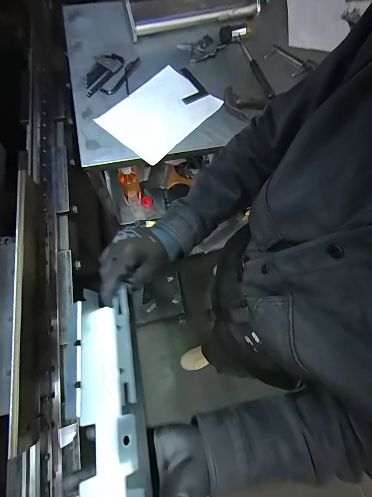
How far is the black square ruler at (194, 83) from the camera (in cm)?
74.2
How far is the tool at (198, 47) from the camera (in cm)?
79.3
